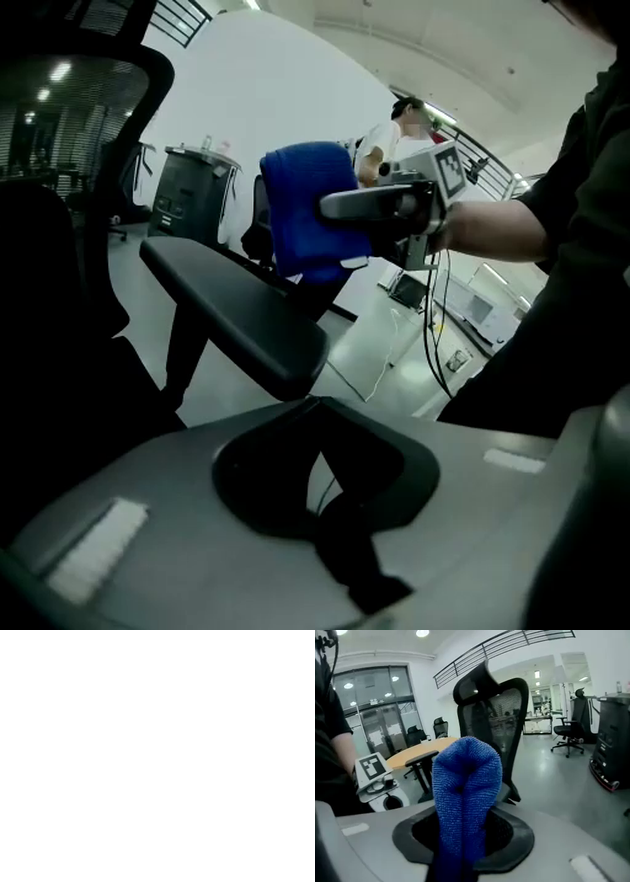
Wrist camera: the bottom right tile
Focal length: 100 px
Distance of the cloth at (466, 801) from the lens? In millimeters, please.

76

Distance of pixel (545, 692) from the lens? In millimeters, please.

3314

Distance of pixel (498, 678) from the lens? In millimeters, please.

3318

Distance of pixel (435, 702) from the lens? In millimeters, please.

4455

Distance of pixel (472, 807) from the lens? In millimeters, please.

74

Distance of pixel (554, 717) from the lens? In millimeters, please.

2436

